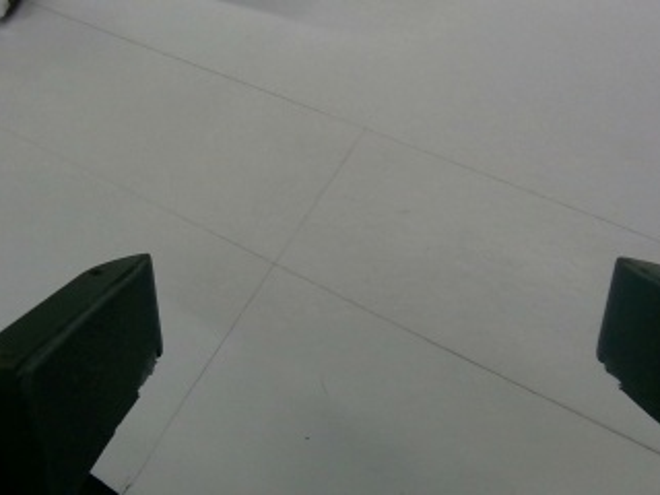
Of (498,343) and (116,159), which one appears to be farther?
(116,159)

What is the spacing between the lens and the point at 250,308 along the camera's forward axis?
0.201 m

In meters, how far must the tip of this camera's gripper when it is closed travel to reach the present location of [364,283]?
0.093

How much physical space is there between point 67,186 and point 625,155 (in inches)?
11.55

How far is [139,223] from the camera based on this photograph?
225mm

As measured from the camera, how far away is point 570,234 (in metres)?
0.211

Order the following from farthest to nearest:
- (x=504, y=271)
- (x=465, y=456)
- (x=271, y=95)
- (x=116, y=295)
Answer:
(x=271, y=95), (x=504, y=271), (x=465, y=456), (x=116, y=295)

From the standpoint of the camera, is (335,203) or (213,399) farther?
(335,203)

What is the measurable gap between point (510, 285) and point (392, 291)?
53 millimetres

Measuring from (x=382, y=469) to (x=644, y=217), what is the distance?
0.170m

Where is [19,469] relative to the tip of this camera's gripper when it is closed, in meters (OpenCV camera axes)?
(-0.051, 0.023, -0.054)

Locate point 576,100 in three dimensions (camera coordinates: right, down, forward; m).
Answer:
(0.138, -0.083, 0.248)

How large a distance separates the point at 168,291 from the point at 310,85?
14.3 centimetres

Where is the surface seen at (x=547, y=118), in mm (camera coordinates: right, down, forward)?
(119, -71, 243)

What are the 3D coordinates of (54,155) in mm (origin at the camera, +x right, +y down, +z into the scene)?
(-152, -51, 248)

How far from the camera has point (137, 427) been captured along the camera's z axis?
0.591ft

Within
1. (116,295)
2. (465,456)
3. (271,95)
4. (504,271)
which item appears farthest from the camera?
(271,95)

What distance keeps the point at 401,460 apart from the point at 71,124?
249 mm

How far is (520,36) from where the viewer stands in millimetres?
274

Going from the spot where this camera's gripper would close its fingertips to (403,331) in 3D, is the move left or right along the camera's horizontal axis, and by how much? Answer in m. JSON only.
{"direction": "right", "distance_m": 0.021}

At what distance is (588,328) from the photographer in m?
0.189

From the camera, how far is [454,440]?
0.566 ft

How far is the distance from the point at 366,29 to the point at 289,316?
19.3 cm

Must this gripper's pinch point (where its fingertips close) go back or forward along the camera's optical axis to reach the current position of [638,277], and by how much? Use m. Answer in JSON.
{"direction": "back", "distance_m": 0.034}

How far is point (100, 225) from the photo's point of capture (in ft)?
0.739

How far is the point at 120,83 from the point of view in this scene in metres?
0.271

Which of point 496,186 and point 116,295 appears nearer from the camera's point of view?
point 116,295
